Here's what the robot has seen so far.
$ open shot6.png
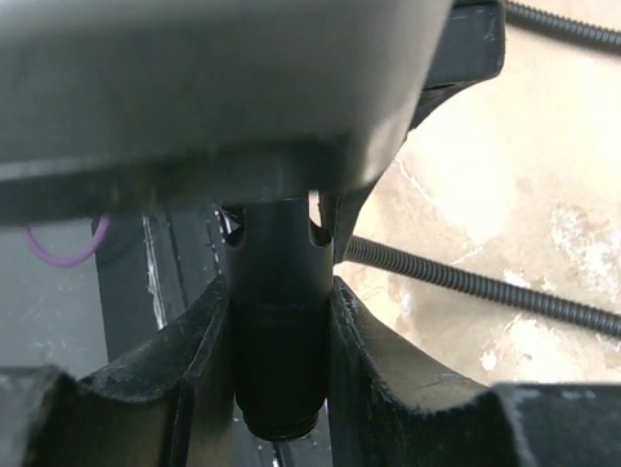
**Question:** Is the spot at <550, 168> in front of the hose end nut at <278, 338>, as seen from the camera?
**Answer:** no

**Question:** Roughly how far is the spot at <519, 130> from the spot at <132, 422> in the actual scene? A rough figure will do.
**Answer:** 14 inches

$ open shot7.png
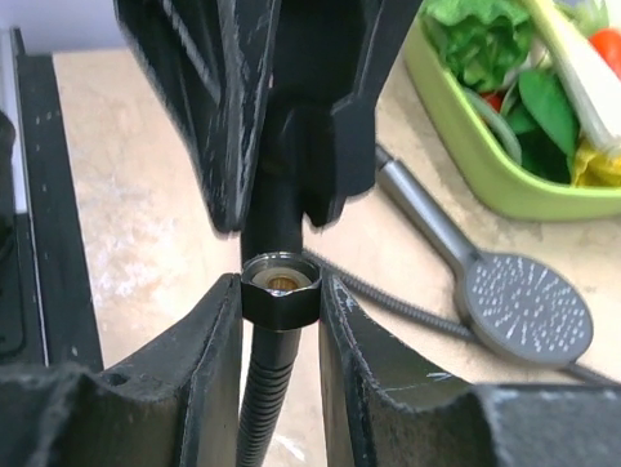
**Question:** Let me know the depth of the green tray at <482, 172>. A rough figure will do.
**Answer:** 21 inches

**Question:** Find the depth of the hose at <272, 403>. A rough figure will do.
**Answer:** 6 inches

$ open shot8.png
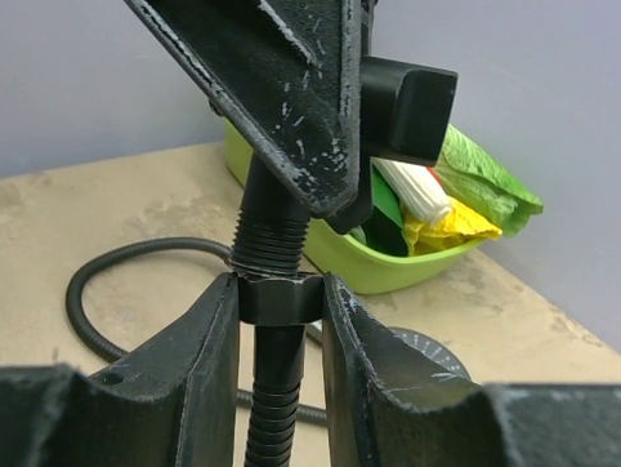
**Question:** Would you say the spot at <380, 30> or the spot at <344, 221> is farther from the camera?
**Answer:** the spot at <380, 30>

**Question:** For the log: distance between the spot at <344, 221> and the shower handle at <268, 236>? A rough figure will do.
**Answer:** 1 inch

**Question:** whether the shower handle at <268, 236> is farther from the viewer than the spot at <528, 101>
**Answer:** no

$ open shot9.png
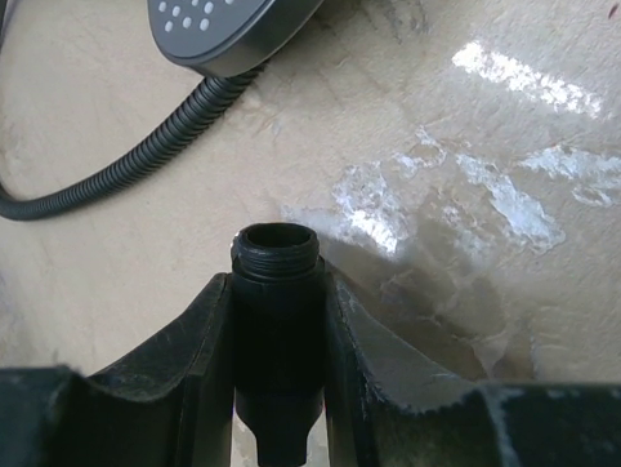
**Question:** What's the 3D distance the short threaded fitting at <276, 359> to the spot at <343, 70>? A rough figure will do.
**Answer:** 4 inches

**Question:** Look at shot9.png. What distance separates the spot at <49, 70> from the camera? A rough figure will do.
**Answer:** 12 inches

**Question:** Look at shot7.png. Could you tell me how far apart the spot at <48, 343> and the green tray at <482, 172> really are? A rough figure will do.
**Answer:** 17 inches

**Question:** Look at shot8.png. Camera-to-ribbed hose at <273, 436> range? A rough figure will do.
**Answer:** 6 inches

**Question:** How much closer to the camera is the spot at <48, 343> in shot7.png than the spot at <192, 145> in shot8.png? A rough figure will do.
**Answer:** 15 inches

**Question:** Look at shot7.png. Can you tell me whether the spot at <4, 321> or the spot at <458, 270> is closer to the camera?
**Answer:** the spot at <4, 321>

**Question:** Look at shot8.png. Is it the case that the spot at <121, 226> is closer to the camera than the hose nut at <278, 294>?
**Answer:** no

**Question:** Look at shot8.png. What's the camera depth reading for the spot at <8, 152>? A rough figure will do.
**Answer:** 22 inches

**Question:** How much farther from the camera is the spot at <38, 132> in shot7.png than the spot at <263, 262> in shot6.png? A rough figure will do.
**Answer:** 15 inches

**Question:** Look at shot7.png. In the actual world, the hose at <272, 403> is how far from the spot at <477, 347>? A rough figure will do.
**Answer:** 14 inches

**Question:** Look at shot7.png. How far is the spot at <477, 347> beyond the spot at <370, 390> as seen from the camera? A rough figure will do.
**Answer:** 15 inches

